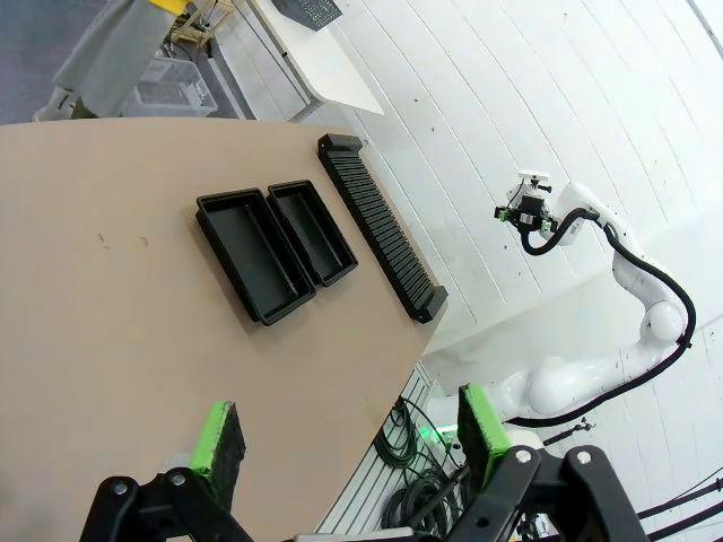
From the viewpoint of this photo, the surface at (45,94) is 124.4 centimeters away.
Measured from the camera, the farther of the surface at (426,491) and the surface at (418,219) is the surface at (418,219).
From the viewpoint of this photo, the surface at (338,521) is 66.3 centimeters away.
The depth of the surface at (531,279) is 195.0 centimeters.
